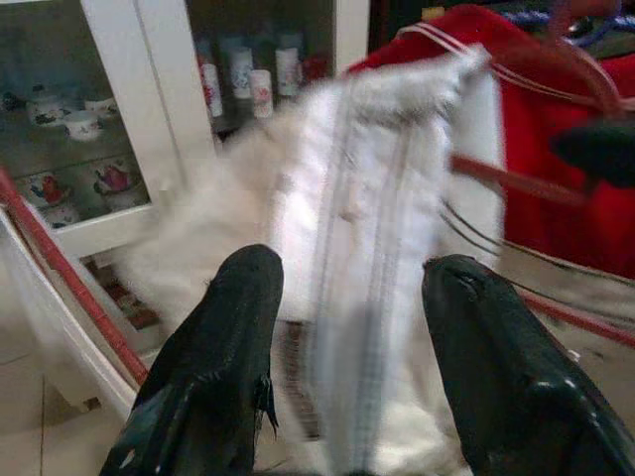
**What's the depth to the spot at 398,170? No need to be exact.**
16 centimeters.

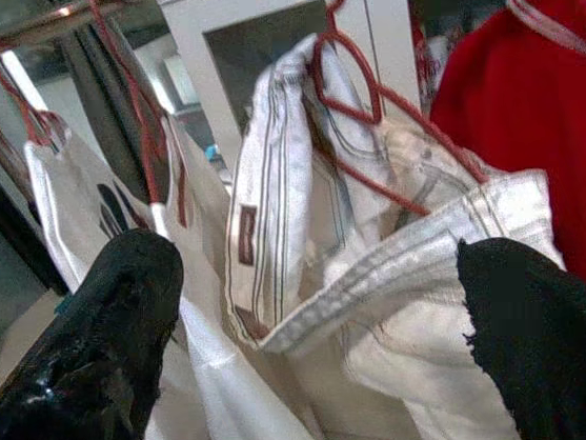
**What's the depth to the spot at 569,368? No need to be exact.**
7 centimeters.

